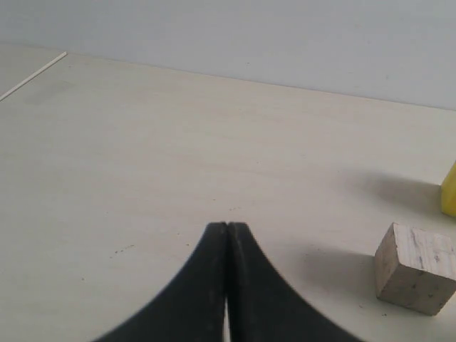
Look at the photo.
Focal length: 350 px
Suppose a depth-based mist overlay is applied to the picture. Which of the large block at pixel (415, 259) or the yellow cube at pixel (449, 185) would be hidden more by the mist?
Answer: the yellow cube
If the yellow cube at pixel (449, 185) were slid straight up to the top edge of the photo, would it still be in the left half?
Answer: no
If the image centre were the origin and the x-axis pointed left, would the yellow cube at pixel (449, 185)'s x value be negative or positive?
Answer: negative
